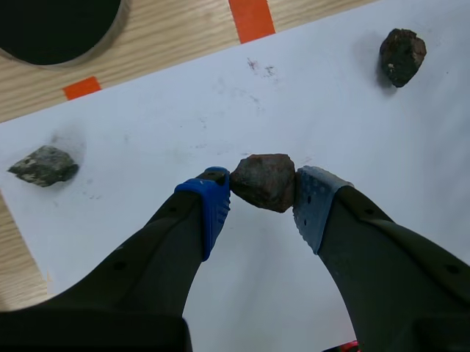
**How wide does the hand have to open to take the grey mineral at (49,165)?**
2.5 cm

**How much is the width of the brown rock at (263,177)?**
3.0 cm

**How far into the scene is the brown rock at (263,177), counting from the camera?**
13.0 cm

